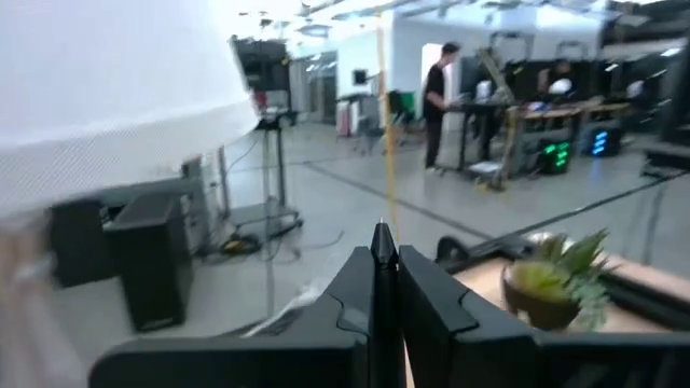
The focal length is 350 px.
| left-right and up-down from the gripper's centerline to the pen near (384, 239) (millimetres; use signs: + is right and down) | (1, -7) |
| distance from camera to the pen near (384, 239) (millimetres) | 106 |
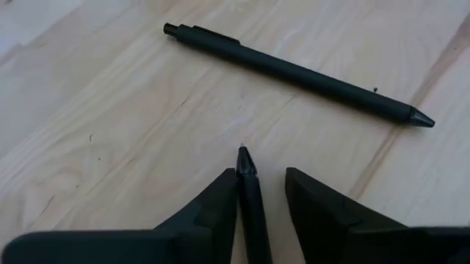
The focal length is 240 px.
| left-right and up-down from the gripper's centerline to the black pen near (248, 198) (millimetres; use signs: + is right and down) | (-5, 1) |
| distance from camera to the black pen near (248, 198) (millimetres) | 96 |
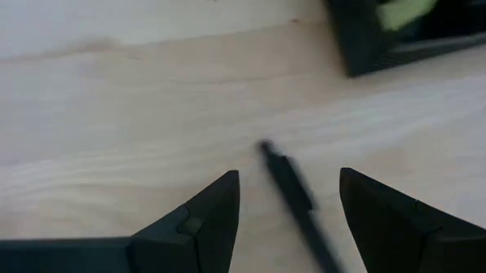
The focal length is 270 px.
| left-right and up-down from the gripper's centerline to the black pen near (295, 200) (millimetres; use signs: + is right and down) | (5, 19) |
| distance from camera to the black pen near (295, 200) (millimetres) | 126 |
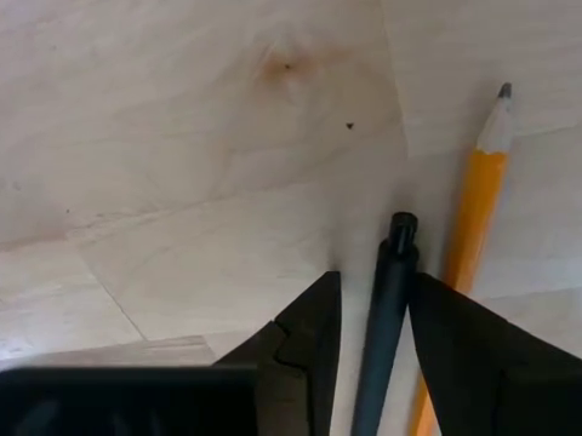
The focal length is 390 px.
| left-right and up-down from the gripper's centerline to the black pen near (382, 327) (millimetres; count right and down as positive) | (2, 9) |
| distance from camera to the black pen near (382, 327) (millimetres) | 107 |
